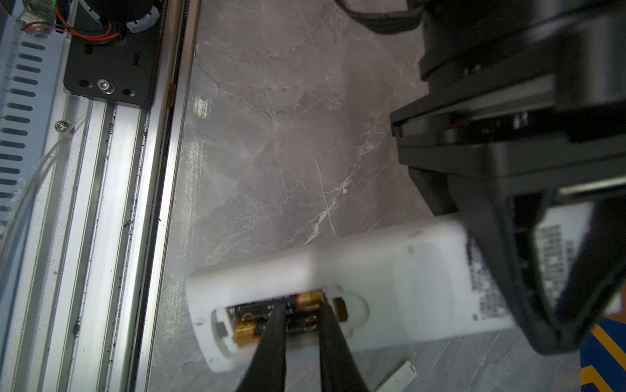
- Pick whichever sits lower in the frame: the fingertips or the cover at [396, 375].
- In the frame, the cover at [396, 375] appears lower than the fingertips.
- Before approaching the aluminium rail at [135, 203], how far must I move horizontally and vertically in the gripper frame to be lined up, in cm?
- Aligning the claw with the aluminium rail at [135, 203] in the end effector's frame takes 17.1 cm left and 2.5 cm down.
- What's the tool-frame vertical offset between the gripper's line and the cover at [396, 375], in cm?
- Offset is 24.3 cm down.
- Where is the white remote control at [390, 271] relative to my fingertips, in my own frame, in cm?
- The fingertips need to go 3.5 cm right, 2.0 cm up and 0.4 cm forward.
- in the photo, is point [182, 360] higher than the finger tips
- No.
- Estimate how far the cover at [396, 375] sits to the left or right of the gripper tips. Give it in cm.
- Estimate: 12.1 cm right.
